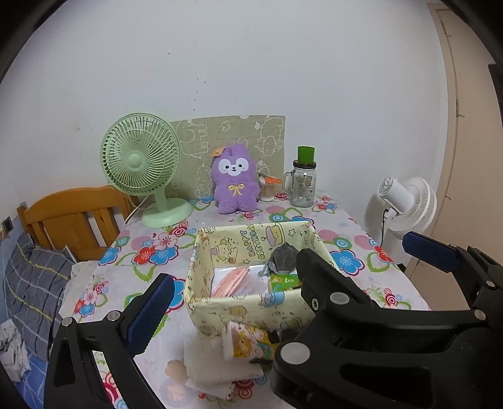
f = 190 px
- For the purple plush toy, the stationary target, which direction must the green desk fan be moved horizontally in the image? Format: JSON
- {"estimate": "right"}
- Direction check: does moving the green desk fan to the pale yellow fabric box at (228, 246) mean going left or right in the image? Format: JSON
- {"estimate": "right"}
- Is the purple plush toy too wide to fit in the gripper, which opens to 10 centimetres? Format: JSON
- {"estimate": true}
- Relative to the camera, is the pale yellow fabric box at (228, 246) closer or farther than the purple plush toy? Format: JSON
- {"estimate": "closer"}
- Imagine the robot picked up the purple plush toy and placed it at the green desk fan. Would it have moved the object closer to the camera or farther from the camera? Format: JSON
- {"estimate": "closer"}
